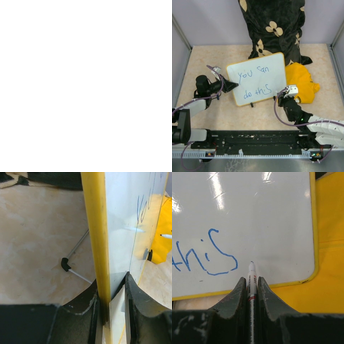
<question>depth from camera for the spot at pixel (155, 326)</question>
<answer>4.5 cm.</answer>
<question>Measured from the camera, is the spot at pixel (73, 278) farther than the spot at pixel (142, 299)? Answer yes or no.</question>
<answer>Yes.</answer>
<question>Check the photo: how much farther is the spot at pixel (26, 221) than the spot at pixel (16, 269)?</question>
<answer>4.2 cm.</answer>
